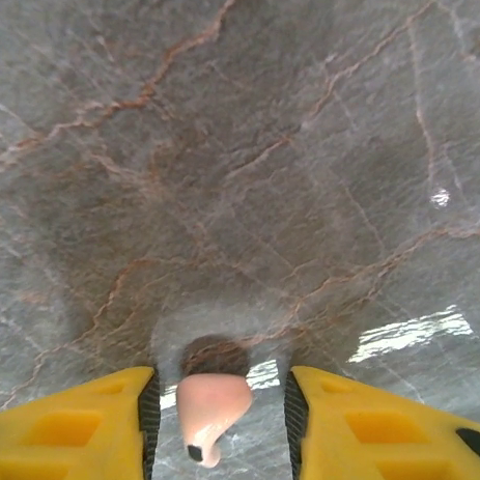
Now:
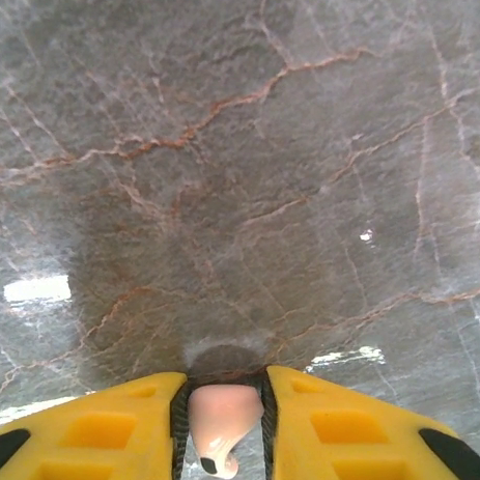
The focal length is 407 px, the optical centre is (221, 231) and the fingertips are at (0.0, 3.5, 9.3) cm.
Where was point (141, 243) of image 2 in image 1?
[127, 213]
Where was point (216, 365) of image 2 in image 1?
[233, 332]
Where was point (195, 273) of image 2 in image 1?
[189, 237]
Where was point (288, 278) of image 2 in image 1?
[289, 230]
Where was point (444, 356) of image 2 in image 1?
out of view
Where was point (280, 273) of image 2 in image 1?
[278, 225]
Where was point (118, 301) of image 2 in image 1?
[120, 276]
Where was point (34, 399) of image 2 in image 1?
[66, 382]
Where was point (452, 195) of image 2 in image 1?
[462, 106]
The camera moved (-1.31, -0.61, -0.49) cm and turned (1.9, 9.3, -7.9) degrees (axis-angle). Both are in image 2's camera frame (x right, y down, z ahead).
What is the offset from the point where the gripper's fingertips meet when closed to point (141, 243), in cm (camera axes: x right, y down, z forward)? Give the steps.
Same point in image 1: (127, 213)
Lens distortion: small
With the camera's turn undone = (127, 213) rotated by (-1.9, -9.3, 7.9) degrees = (57, 208)
Shift in x = 57 - 141 = -84 px
Pixels from centre = 57 - 221 = -164 px
Depth = (focal length * move right - pixels from centre * move ahead) / shift = (407 * (-1.31) - (-164) * (-0.49)) / (-84) = (-533.17 - 80.36) / (-84) = -613.53 / (-84) = 7.3 cm
Right of the camera = (x - centre x) * depth / focal length = (141 - 221) * 7.3 / 407 = -1.4 cm
Down from the camera = (y - centre y) * depth / focal length = (243 - 231) * 7.3 / 407 = 0.2 cm
From the fingertips = (right, down, depth) - fingertips = (-1.4, 0.2, 7.3) - (0.0, 3.5, 9.3) = (-1.4, -3.3, -2.0) cm
Between the fingers? no
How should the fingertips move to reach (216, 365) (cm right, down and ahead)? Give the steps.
Same point in image 1: (233, 332)
Lens distortion: small
With the camera's turn undone = (233, 332) rotated by (-1.9, -9.3, 7.9) degrees = (151, 344)
Shift in x = 151 - 216 = -65 px
Pixels from centre = 151 - 221 = -70 px
Depth = (focal length * move right - pixels from centre * move ahead) / shift = (407 * (-1.31) - (-70) * (-0.49)) / (-65) = (-533.17 - 34.3) / (-65) = -567.47 / (-65) = 8.7 cm
Right of the camera = (x - centre x) * depth / focal length = (216 - 221) * 8.7 / 407 = -0.1 cm
Down from the camera = (y - centre y) * depth / focal length = (365 - 231) * 8.7 / 407 = 2.9 cm
From the fingertips = (right, down, depth) - fingertips = (-0.1, 2.9, 8.7) - (0.0, 3.5, 9.3) = (-0.1, -0.6, -0.6) cm
Between the fingers? yes
